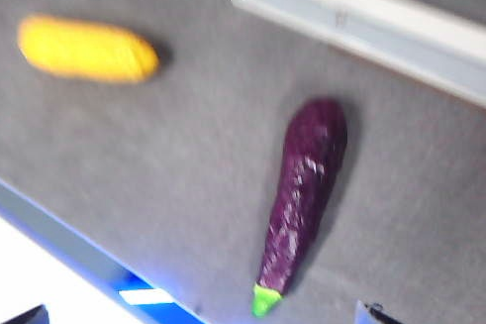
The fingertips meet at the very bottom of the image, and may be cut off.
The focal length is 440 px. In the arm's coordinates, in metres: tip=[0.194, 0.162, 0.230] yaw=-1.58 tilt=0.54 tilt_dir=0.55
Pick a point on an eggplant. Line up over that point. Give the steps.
Eggplant: at (299, 201)
Where the gripper would land: (291, 287)
Gap right in the picture ~ 0.008 m
Gap up in the picture ~ 0.061 m
Picture right, in the arm's axes = (cos(yaw), sin(yaw)) = (cos(-1.58), sin(-1.58)) = (-0.009, -1.000)
Picture up, in the arm's axes = (-sin(yaw), cos(yaw)) = (1.000, -0.009)
Move = gap right * picture right + gap up * picture up = 0.008 * (-0.009, -1.000) + 0.061 * (1.000, -0.009) = (0.061, -0.009) m
New position = tip + move = (0.194, 0.162) + (0.061, -0.009) = (0.255, 0.153) m
Length of the move = sqrt(0.061**2 + (-0.009)**2) = 0.062 m
Lined up already (within 0.02 m)? 0.062 >= 0.02, so no
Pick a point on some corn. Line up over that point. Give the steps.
Corn: at (88, 51)
Where the gripper would land: (291, 287)
Gap right in the picture ~ -0.160 m
Gap up in the picture ~ 0.190 m
Picture right, in the arm's axes = (cos(yaw), sin(yaw)) = (cos(-1.58), sin(-1.58)) = (-0.009, -1.000)
Picture up, in the arm's axes = (-sin(yaw), cos(yaw)) = (1.000, -0.009)
Move = gap right * picture right + gap up * picture up = -0.160 * (-0.009, -1.000) + 0.190 * (1.000, -0.009) = (0.191, 0.158) m
New position = tip + move = (0.194, 0.162) + (0.191, 0.158) = (0.385, 0.320) m
Length of the move = sqrt(0.191**2 + 0.158**2) = 0.248 m
Lined up already (within 0.02 m)? 0.248 >= 0.02, so no
